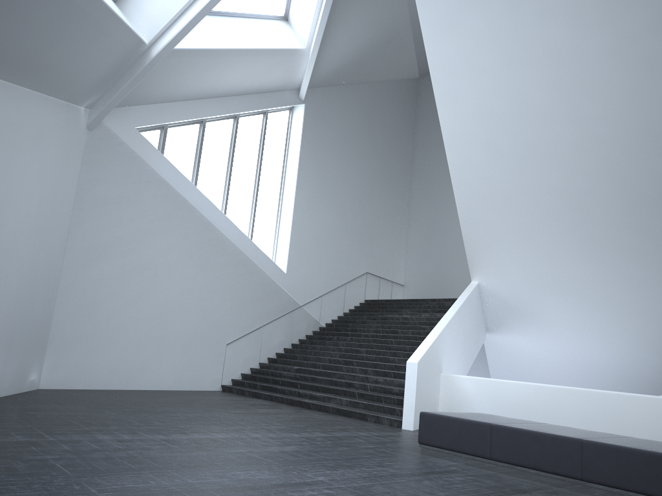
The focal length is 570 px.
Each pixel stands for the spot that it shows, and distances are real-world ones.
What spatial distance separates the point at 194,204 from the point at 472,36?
812 centimetres

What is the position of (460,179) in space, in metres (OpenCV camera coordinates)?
(3.17, -1.67, 14.01)

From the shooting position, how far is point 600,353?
578 inches

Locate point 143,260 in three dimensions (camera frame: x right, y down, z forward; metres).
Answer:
(-4.50, 0.30, 13.77)

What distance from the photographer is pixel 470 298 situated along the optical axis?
15.4 m

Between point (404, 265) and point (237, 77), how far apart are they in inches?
507

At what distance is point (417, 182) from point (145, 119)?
15.0 meters

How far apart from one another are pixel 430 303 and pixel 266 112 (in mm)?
8470

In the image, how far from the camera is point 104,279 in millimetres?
12858

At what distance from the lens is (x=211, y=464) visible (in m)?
5.83

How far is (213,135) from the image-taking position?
656 inches

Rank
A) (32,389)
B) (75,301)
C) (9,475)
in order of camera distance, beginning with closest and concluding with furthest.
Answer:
(9,475) → (32,389) → (75,301)

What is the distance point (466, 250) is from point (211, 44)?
334 inches

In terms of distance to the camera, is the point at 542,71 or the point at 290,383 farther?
the point at 290,383

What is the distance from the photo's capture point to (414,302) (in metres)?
20.2

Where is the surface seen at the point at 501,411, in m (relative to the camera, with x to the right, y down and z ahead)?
(3.37, 3.23, 11.29)

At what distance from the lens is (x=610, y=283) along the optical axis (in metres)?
12.8

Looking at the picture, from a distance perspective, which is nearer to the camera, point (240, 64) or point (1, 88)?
point (1, 88)

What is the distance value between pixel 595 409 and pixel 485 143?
5.88 metres

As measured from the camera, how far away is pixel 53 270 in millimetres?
11510

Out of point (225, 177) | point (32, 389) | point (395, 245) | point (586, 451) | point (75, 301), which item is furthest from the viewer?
point (395, 245)

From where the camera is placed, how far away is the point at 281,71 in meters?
16.9

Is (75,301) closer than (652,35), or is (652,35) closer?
(652,35)
